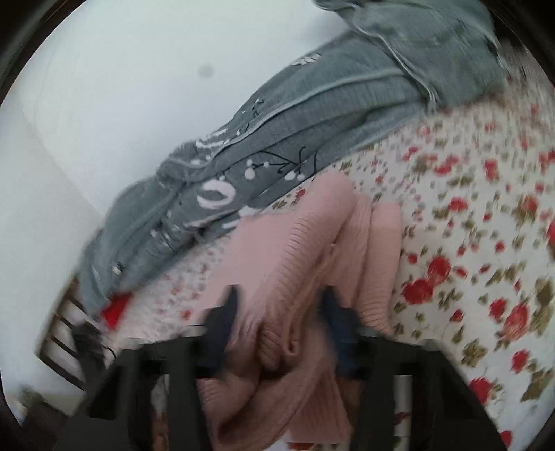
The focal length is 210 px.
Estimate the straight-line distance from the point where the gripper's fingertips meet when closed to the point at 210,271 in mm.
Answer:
322

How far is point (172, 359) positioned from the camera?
2.37 inches

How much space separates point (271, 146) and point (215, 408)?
38.6cm

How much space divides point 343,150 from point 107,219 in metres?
0.871

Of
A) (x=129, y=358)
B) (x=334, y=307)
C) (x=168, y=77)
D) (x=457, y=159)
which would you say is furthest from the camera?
(x=168, y=77)

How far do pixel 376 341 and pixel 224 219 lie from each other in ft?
1.452

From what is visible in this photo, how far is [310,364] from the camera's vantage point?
0.096 meters

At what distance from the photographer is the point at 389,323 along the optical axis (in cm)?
12.3

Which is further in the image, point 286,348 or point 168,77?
point 168,77

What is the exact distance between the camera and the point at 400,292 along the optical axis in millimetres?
134

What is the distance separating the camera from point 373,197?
23.4 centimetres

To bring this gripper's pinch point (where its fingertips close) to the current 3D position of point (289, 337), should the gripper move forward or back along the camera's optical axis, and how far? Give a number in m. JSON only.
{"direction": "back", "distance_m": 0.029}

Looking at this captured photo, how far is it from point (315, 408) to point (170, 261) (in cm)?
64.8

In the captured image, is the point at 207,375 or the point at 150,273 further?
the point at 150,273

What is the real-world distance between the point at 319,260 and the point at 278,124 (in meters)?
0.303

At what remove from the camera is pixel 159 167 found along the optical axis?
489 mm

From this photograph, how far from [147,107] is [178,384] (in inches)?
36.24

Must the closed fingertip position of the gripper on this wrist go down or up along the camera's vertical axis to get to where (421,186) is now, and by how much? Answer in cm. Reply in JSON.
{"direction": "up", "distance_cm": 9.0}

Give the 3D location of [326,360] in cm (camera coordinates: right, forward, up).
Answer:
(2.3, 9.7, -6.4)

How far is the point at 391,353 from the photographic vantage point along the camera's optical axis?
0.062 meters

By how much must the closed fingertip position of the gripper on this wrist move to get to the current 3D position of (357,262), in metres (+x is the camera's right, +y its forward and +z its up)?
(0.049, 0.005, 0.019)

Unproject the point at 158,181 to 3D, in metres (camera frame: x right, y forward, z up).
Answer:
(-0.381, 0.568, 0.170)

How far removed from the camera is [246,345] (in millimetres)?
94

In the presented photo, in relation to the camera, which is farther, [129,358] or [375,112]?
[375,112]

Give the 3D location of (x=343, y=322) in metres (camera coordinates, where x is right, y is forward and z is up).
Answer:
(0.027, 0.084, -0.037)

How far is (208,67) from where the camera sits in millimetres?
519

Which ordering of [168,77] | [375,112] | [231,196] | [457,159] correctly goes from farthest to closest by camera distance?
[168,77]
[231,196]
[375,112]
[457,159]
